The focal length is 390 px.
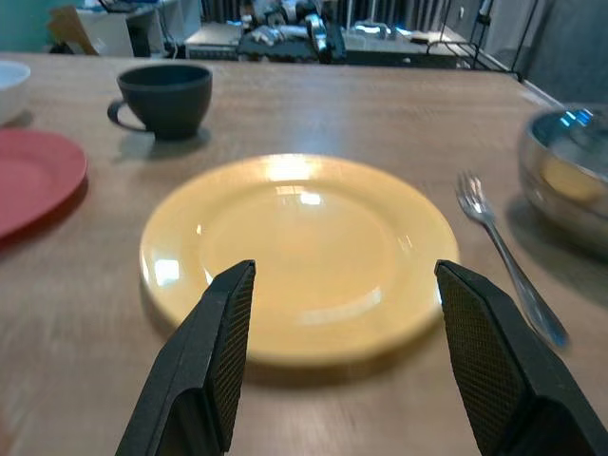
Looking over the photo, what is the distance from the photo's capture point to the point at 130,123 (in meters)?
0.44

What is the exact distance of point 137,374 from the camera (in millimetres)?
188

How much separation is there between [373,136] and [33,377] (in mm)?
364

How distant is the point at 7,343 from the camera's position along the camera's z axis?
20.1cm

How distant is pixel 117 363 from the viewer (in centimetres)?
19.3

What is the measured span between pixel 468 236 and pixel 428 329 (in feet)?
0.33

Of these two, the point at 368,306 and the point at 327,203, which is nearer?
the point at 368,306

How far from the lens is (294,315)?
0.694 feet

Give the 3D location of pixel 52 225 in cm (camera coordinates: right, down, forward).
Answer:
(-18.4, 0.1, 27.9)

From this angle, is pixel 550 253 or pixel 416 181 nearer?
pixel 550 253

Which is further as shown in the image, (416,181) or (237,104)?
(237,104)

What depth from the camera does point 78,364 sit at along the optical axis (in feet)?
0.63

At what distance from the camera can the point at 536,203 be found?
289 millimetres

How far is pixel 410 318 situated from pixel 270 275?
8.6cm

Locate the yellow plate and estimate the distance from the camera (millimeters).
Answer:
(298, 247), 263 millimeters

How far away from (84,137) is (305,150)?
0.763 ft

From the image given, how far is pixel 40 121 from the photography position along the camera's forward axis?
1.412 feet

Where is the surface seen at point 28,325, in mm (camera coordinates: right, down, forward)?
(-151, 56, 210)
